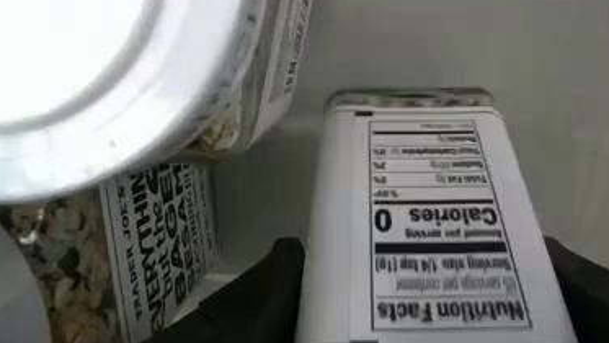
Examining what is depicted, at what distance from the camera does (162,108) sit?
2.37 inches

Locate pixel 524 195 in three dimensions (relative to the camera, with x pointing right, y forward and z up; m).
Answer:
(0.040, 0.091, -0.004)

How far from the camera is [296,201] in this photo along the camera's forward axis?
15.5 cm

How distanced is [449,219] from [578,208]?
7.9 centimetres

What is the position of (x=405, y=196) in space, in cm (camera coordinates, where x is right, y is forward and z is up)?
(1.8, 9.3, -0.5)

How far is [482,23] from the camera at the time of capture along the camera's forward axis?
140mm

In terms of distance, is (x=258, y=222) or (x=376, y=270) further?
(x=258, y=222)

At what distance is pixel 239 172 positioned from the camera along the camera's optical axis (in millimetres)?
154

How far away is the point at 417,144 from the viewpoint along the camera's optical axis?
10.4 cm

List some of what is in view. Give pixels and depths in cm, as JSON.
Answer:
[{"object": "round jar", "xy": [430, 268], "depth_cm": 8.0}]

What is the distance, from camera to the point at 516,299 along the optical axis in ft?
0.245

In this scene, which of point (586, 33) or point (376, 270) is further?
point (586, 33)

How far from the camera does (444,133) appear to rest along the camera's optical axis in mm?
106

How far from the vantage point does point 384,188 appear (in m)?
0.094

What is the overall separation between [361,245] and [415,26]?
7.9 cm

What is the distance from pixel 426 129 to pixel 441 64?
4.4 cm

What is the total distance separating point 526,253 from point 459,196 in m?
0.016

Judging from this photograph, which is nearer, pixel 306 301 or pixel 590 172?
pixel 306 301
